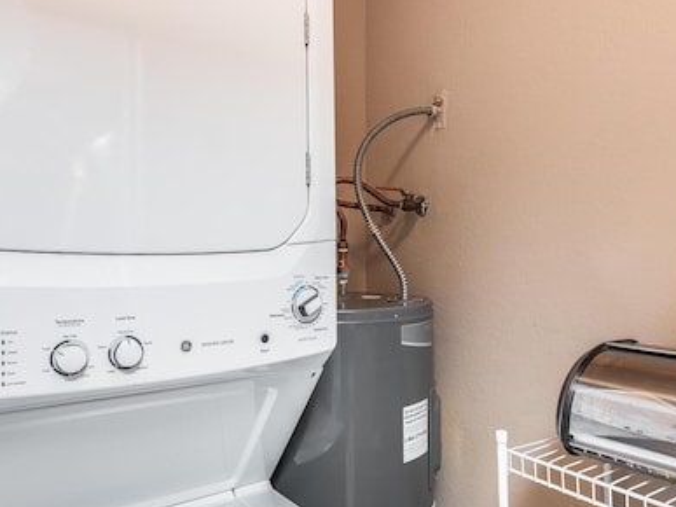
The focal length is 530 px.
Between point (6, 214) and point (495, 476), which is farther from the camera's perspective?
point (495, 476)

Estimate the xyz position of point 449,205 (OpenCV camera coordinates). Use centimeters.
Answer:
(34, -15, 161)

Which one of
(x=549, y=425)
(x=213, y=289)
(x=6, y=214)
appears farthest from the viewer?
(x=549, y=425)

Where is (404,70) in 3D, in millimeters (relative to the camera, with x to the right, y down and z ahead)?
(225, -622, 1798)

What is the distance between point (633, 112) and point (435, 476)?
3.64 ft

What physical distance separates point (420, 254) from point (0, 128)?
48.3 inches

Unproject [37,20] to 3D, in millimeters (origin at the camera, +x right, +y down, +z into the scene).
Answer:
(-472, -366, 824)

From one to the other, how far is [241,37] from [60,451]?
2.81ft

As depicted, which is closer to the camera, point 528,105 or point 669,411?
point 669,411

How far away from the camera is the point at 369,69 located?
1992 mm

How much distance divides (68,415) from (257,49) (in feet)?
2.56

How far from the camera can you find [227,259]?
100cm

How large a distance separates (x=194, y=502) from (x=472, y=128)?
3.98ft

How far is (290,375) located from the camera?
116 cm

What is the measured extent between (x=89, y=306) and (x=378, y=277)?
48.5 inches

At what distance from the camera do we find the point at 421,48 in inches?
67.7

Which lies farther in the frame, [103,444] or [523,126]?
[523,126]

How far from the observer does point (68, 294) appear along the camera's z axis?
830 millimetres

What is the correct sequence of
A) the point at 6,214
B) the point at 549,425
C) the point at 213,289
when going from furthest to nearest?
the point at 549,425 → the point at 213,289 → the point at 6,214

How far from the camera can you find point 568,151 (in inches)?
49.7

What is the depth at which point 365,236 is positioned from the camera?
2024 mm

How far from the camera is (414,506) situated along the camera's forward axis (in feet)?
4.59

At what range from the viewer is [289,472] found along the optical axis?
1357 mm
